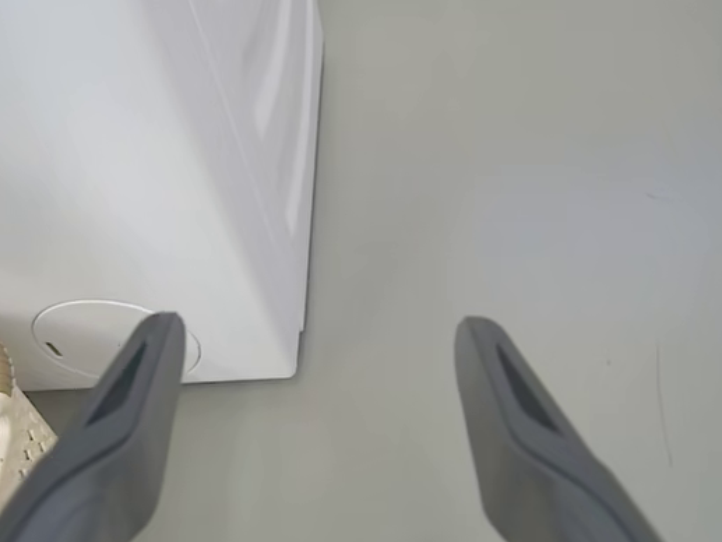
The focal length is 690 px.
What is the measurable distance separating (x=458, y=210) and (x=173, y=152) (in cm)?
27.4

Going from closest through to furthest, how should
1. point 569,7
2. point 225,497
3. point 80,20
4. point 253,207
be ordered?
point 80,20, point 253,207, point 225,497, point 569,7

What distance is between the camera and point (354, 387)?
437 mm

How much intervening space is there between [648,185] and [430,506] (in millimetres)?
271

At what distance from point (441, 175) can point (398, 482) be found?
23.8cm

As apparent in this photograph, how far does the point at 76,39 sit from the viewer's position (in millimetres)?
233

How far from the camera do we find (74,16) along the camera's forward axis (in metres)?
0.225

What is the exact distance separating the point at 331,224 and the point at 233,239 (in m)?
0.197

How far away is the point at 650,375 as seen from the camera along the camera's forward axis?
41.3 centimetres

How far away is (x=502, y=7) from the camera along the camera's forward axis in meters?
0.641

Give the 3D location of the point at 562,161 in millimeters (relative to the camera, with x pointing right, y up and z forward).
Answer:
(149, 81, 520)

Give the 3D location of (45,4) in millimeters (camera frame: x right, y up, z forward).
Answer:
(-109, 92, 222)

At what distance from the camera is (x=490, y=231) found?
19.39 inches

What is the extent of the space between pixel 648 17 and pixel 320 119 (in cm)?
29.7

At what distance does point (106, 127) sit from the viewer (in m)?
0.266

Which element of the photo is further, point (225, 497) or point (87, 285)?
point (225, 497)

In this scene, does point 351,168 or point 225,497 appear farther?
point 351,168

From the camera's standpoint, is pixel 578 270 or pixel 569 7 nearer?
pixel 578 270

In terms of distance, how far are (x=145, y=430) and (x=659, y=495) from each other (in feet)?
1.172

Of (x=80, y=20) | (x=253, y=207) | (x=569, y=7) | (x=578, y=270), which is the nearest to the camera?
(x=80, y=20)

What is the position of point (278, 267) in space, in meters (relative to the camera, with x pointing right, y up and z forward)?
(-0.048, 0.002, 0.395)

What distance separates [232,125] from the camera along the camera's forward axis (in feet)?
1.029

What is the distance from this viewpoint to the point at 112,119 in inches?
10.34
